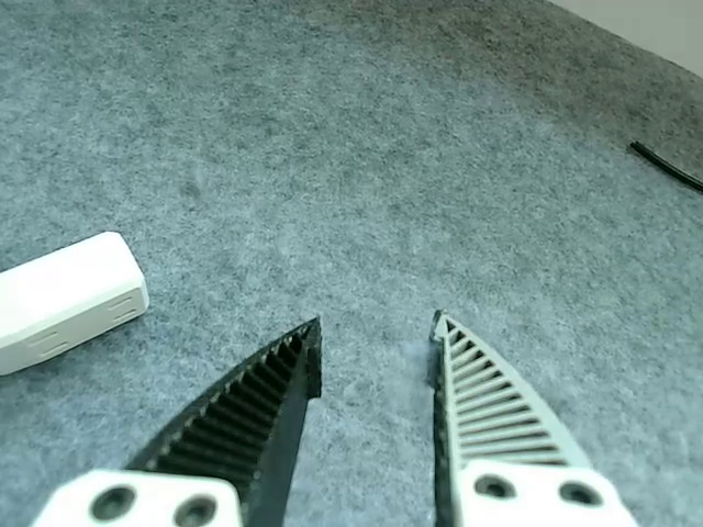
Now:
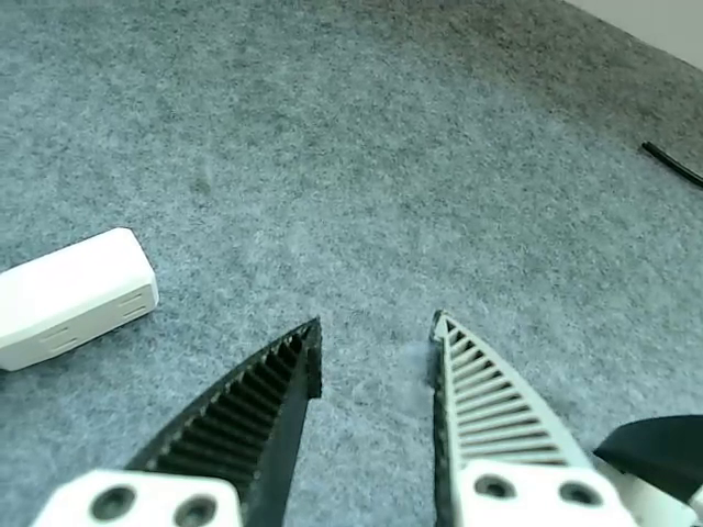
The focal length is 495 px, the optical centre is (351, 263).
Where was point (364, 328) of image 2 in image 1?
[355, 329]
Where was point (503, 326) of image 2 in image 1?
[494, 325]
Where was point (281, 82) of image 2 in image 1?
[271, 86]
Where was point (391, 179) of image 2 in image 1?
[381, 181]
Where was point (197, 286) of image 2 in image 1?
[187, 288]
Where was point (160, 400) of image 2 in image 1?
[151, 403]
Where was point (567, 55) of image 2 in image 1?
[555, 56]
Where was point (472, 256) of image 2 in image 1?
[463, 256]
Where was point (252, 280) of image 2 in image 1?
[242, 282]
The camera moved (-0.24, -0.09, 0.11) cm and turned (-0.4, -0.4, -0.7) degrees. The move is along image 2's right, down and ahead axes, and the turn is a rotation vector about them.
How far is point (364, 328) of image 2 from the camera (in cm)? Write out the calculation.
Match in image 1: (355, 329)
Lens distortion: small
Without the rotation = (355, 329) rotated by (0.4, 0.4, 0.7) degrees = (358, 326)
Shift in x = 358 - 364 = -6 px, too small to triangulate
Depth: about 18.8 cm
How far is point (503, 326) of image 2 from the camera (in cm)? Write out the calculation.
Match in image 1: (494, 325)
Lens distortion: small
Without the rotation = (494, 325) rotated by (0.4, 0.4, 0.7) degrees = (497, 323)
Shift in x = 497 - 503 = -6 px, too small to triangulate
Depth: about 20.7 cm
